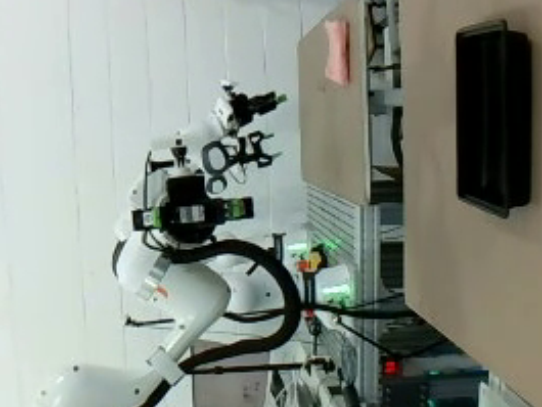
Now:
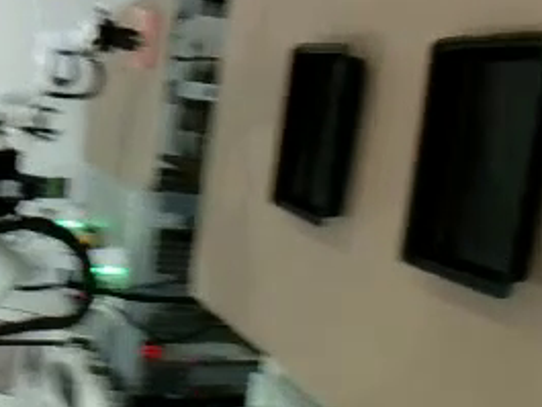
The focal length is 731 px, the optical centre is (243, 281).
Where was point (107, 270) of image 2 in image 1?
[334, 289]
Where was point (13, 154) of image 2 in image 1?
[200, 180]
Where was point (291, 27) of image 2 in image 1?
[455, 12]
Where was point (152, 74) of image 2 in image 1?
[354, 87]
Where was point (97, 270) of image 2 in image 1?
[324, 290]
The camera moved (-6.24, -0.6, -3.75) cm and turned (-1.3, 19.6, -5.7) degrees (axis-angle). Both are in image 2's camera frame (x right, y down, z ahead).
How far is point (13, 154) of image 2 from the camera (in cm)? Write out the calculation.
In image 1: (200, 180)
Lens distortion: too large to triangulate
Depth ≈ 91.3 cm
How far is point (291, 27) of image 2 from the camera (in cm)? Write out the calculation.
In image 1: (455, 12)
Lens distortion: too large to triangulate
Depth ≈ 89.1 cm
